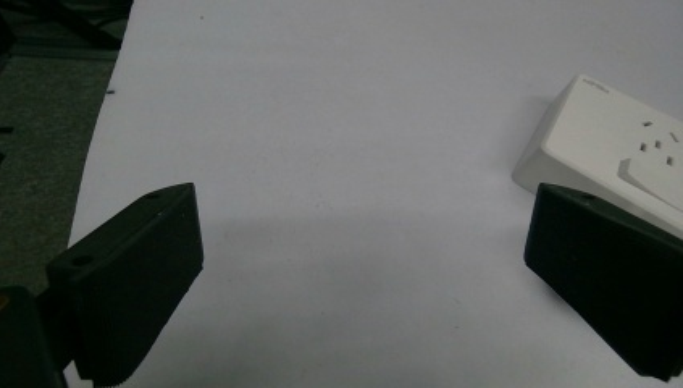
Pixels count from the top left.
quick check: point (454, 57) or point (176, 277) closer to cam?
point (176, 277)
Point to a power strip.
(619, 146)
